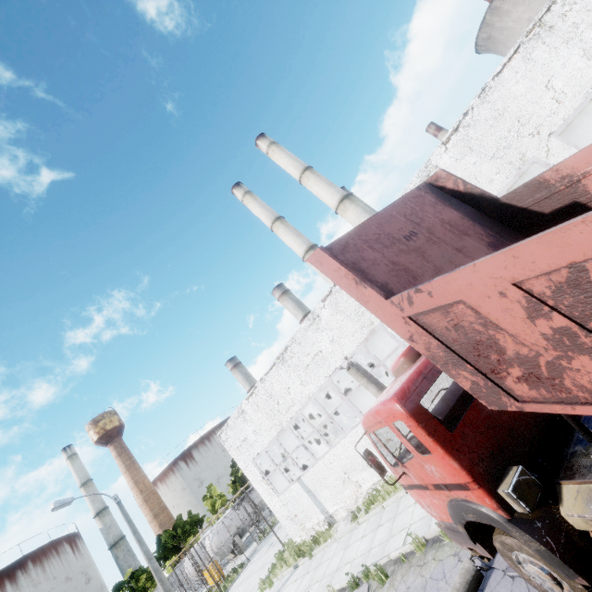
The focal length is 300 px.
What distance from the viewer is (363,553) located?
10484 millimetres

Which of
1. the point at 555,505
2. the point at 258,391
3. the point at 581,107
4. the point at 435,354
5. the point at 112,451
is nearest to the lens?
the point at 435,354

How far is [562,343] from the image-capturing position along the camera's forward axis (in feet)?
7.05

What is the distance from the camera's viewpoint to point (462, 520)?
15.6 feet

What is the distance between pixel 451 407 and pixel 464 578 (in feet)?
10.4

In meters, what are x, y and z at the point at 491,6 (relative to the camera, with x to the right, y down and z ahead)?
(50.11, -74.27, 75.81)

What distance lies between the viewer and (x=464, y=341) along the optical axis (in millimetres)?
2828

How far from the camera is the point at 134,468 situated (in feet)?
239

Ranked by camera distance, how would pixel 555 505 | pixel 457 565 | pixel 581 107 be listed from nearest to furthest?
pixel 555 505 → pixel 457 565 → pixel 581 107

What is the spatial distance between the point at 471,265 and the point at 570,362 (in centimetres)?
98

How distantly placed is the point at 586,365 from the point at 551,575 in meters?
4.10

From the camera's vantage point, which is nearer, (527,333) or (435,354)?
(527,333)

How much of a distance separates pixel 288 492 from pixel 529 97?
20.8 m

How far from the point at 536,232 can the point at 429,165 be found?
26.6 feet

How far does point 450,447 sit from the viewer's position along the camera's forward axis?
4.31 meters

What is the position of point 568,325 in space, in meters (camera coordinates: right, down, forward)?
(1.89, 0.20, 2.06)

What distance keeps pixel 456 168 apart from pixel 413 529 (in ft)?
40.3

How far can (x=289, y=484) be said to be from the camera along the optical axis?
55.2ft

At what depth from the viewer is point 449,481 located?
14.9 ft

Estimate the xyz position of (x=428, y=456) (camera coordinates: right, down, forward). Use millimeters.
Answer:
(2058, 2489, 4590)

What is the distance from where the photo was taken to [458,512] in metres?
4.73

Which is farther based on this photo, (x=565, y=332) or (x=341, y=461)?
(x=341, y=461)
